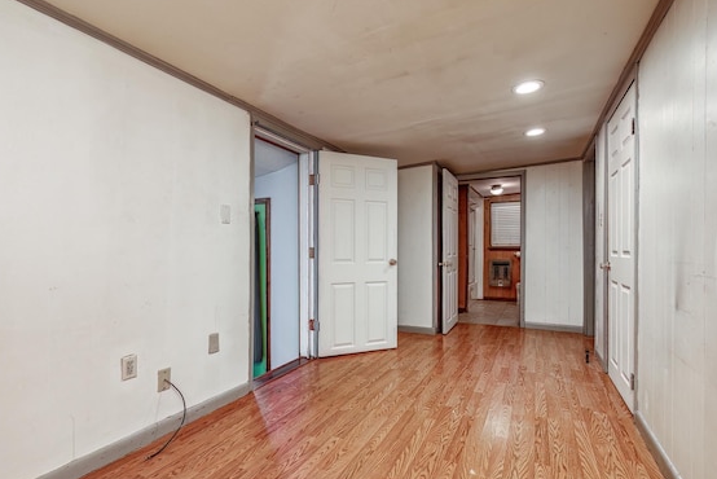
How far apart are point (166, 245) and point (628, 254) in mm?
2759

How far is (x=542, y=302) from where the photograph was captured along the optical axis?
4.63 m

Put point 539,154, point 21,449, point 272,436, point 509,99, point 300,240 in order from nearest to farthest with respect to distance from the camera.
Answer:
1. point 21,449
2. point 272,436
3. point 509,99
4. point 300,240
5. point 539,154

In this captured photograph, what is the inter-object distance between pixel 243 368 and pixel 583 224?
4064 mm

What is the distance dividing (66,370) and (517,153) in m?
4.27

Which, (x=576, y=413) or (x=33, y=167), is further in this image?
(x=576, y=413)

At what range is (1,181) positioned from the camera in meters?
1.34

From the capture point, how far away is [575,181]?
4459mm

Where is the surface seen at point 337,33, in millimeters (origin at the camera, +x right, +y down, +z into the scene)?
(-110, -998, 1795)

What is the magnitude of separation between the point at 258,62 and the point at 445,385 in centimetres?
250

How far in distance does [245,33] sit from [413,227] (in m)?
3.14

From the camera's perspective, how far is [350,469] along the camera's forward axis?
5.38ft

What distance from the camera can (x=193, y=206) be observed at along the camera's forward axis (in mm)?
2155

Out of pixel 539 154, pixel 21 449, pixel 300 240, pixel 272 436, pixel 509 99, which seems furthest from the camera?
pixel 539 154

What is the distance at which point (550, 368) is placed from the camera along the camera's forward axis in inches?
123

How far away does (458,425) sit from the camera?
6.83ft

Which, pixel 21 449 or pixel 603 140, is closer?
pixel 21 449

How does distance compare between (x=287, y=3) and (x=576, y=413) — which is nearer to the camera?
(x=287, y=3)

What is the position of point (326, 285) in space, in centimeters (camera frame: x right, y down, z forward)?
(-31, 44, 344)

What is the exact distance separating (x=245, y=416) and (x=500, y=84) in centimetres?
263

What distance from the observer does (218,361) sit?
228 cm

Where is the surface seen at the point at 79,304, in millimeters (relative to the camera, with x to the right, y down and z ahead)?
(-1271, 299, 1569)

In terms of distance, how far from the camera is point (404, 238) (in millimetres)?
4599
